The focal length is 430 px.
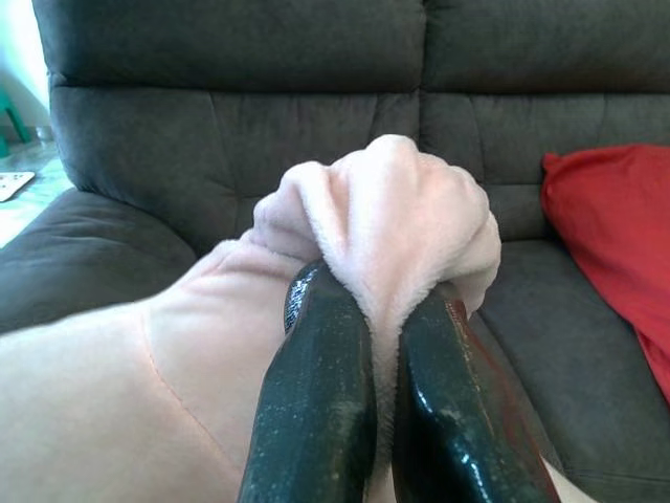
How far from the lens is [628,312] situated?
66.5cm

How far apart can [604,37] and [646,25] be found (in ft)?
0.319

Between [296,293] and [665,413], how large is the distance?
68.6cm

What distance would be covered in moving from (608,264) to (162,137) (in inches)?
31.93

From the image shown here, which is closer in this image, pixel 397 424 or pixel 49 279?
pixel 397 424

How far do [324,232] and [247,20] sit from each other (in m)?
0.742

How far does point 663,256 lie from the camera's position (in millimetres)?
683

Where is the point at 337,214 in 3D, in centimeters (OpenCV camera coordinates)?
(0.1, -0.7, 8.9)

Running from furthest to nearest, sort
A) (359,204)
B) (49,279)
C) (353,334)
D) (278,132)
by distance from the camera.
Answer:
(278,132) > (49,279) > (359,204) > (353,334)

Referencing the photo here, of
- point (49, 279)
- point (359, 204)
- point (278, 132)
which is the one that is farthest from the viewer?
point (278, 132)

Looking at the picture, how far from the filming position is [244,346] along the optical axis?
0.353 feet

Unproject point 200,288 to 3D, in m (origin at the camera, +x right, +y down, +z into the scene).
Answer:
(-0.039, 0.012, 0.124)

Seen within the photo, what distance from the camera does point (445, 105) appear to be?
0.873m

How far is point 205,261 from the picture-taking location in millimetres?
134

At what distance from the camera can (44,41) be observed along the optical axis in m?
0.711

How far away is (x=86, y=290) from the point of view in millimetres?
528

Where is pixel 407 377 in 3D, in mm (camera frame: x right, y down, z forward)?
(10, 19, 60)

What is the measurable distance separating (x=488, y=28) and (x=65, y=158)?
0.827 meters

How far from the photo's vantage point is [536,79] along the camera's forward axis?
879 millimetres

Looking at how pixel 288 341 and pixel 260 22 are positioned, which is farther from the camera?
pixel 260 22

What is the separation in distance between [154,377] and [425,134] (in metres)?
0.848

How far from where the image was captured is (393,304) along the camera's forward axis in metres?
0.069

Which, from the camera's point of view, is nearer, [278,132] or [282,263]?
[282,263]
